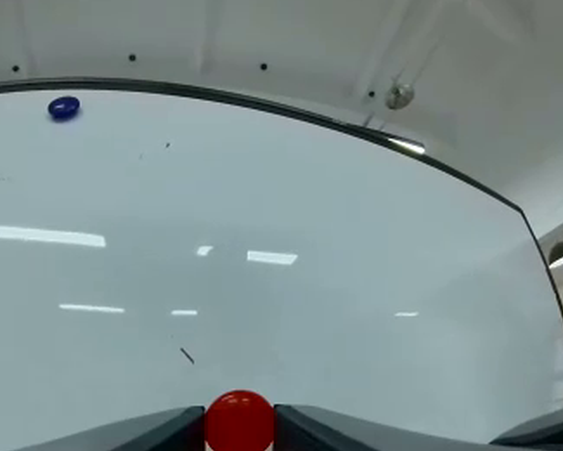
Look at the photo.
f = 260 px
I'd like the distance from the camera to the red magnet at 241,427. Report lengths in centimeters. 8.9 centimeters
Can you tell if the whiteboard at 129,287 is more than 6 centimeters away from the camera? yes
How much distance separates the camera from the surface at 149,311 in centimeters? 12.8 centimeters
